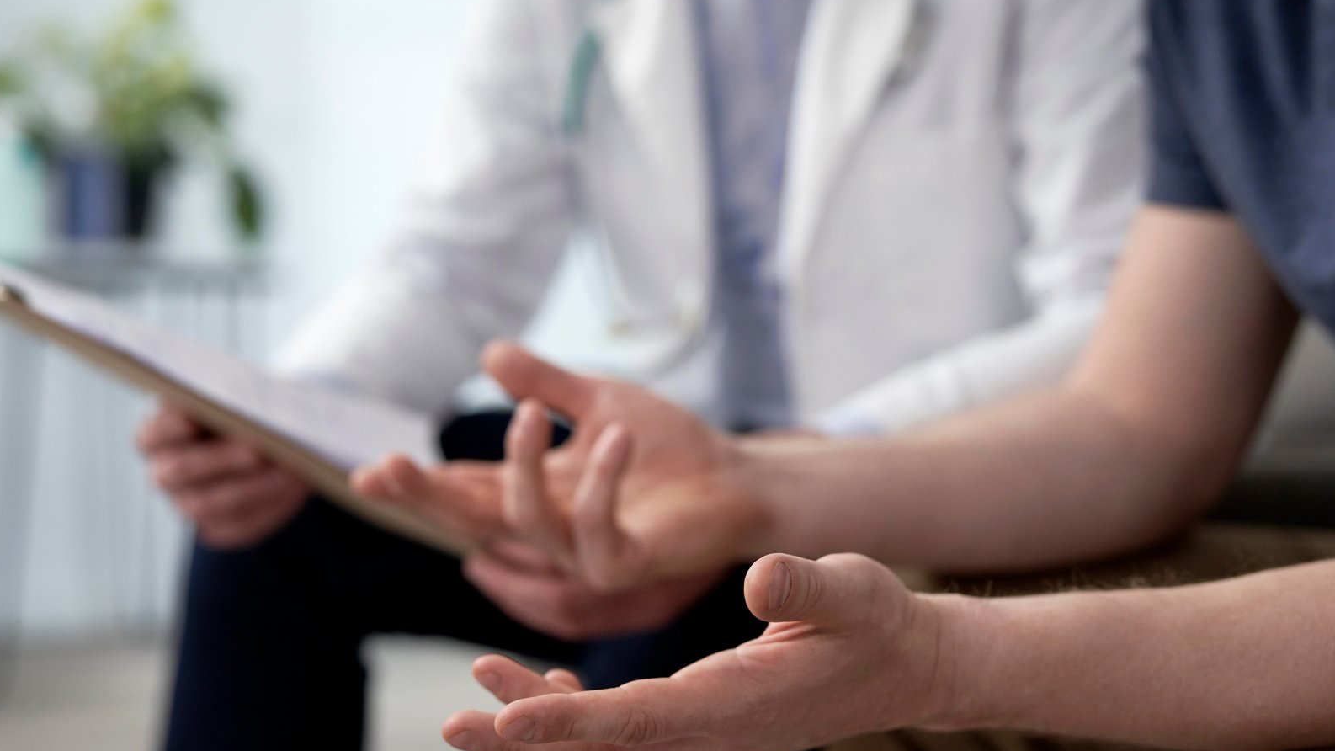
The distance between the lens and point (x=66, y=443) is 2.99m.
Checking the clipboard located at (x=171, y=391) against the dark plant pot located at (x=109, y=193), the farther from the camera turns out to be the dark plant pot.
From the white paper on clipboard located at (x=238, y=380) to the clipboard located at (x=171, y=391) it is 0.05m.
